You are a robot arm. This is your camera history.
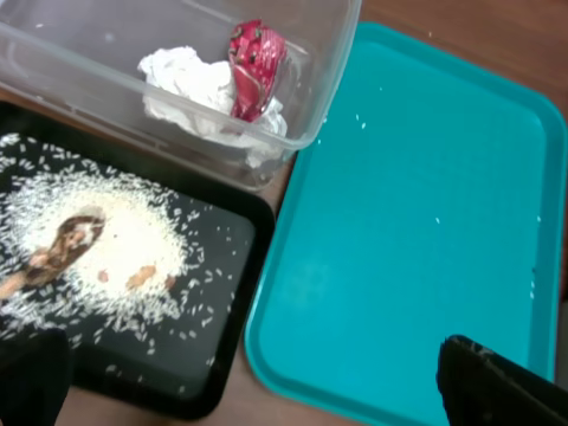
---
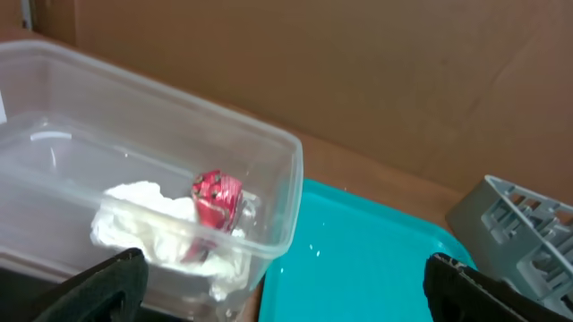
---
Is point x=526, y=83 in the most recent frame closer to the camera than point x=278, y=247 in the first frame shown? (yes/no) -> no
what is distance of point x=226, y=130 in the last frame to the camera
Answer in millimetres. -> around 345 millimetres
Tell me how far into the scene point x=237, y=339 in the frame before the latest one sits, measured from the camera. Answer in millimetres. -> around 332 millimetres
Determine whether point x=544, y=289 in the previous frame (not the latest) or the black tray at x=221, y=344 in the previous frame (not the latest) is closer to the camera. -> the black tray at x=221, y=344 in the previous frame (not the latest)
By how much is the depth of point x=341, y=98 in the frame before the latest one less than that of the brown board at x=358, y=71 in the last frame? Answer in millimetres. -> 119 millimetres
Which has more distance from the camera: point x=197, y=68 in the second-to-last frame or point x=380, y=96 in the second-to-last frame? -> point x=380, y=96 in the second-to-last frame
